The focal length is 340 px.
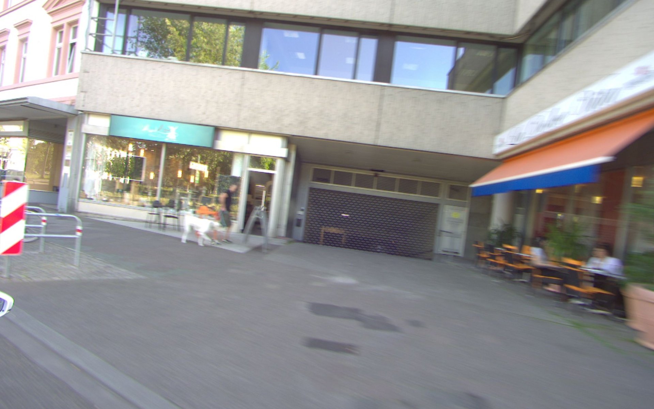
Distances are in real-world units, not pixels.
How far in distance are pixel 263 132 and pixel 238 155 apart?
4.33 ft

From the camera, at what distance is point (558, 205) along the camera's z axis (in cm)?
1342

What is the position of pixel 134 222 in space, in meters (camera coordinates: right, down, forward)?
(-6.94, 0.31, 12.00)

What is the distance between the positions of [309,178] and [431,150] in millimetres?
5449

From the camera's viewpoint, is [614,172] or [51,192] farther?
[51,192]

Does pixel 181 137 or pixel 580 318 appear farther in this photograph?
pixel 181 137

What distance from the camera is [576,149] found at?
672cm

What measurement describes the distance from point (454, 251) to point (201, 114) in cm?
1101

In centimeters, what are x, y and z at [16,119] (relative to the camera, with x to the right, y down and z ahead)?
(-1378, -400, 1484)

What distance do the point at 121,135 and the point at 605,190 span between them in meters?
15.7

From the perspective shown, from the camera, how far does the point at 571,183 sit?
5881 mm

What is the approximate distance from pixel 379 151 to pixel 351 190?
2.87 metres

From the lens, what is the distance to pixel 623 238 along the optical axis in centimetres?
704

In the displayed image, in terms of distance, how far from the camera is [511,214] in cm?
1141

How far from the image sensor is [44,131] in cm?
1504

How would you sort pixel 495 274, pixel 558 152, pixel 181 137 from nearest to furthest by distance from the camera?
1. pixel 558 152
2. pixel 495 274
3. pixel 181 137

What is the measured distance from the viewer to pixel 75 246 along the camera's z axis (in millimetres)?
7468

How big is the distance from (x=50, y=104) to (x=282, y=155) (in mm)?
8376

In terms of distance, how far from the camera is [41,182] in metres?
14.7

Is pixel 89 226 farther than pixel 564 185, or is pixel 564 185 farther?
pixel 89 226

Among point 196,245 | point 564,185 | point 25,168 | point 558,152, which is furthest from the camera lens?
point 25,168

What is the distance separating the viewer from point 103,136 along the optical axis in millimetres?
11977

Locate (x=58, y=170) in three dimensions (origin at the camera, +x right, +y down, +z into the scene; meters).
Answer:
(-12.52, -1.92, 15.56)
